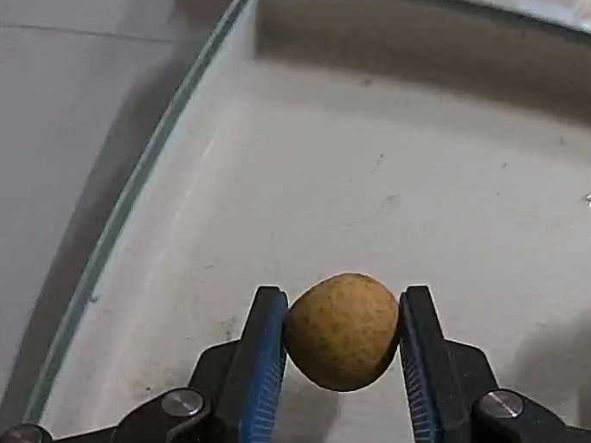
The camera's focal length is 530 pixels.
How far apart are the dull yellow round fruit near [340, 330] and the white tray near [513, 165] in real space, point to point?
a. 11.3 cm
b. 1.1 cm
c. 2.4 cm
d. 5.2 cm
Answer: a.
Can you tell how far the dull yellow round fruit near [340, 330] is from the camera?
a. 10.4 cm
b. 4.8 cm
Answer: a.
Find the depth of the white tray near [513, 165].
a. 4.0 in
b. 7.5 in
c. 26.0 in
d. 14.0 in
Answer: b.
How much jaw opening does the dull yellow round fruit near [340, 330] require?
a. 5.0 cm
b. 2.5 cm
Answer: b.
